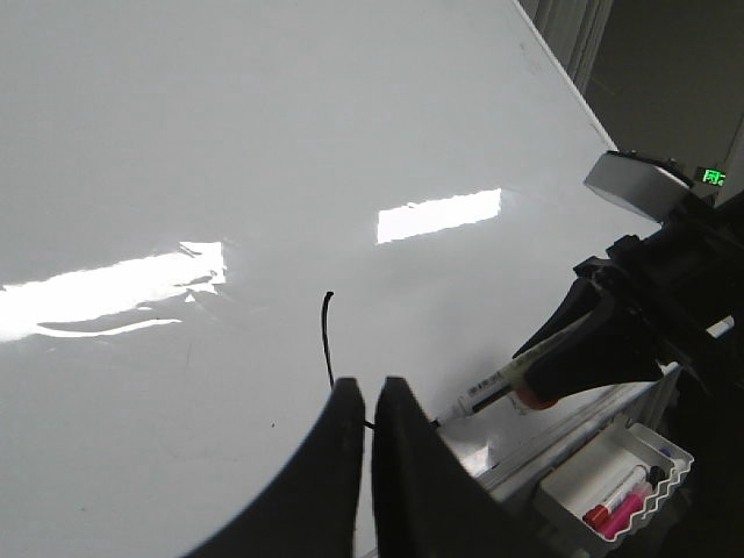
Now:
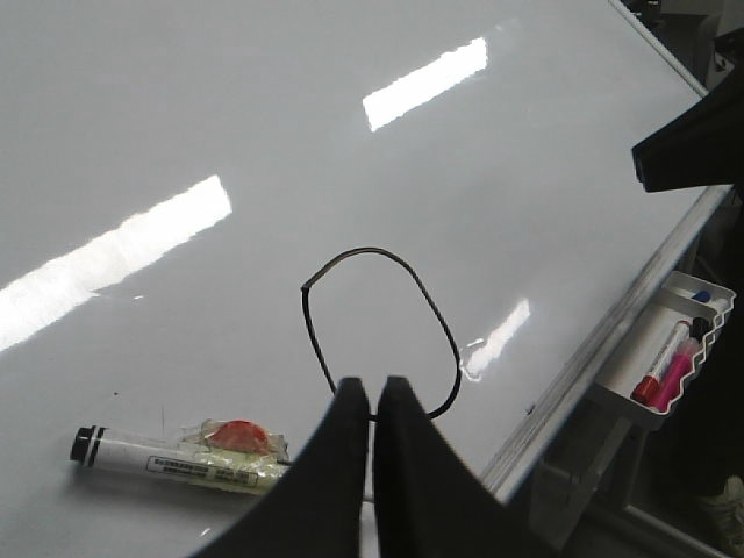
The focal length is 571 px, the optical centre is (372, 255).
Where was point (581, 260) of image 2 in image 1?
hidden
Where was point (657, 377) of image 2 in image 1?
[609, 508]
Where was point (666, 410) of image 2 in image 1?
[613, 539]
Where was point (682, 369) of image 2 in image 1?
[634, 507]
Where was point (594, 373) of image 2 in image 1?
[557, 454]
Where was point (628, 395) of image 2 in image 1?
[580, 517]
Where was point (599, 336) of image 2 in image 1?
[567, 426]
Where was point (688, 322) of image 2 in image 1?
[646, 468]
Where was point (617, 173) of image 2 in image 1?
hidden
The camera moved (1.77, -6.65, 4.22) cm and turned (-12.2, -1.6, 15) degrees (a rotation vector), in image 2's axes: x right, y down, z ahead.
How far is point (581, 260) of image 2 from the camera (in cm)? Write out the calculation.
Same point in image 1: hidden, so can't triangulate
Depth by eye ≈ 44.6 cm
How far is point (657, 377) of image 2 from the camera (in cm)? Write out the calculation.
Same point in image 1: (609, 508)
Lens distortion: small
Without the rotation = (609, 508) rotated by (12.2, 1.6, -15) degrees = (654, 310)
Disparity in y = 310 - 377 = -67 px
Pixels from centre = 310 - 255 = 55 px
Depth = (focal length × move down - pixels from centre × move ahead) / disparity = (571 × (-6.65) - 55 × 4.22) / (-67) = (-3797.15 - 232.1) / (-67) = -4029.25 / (-67) = 60.1 cm
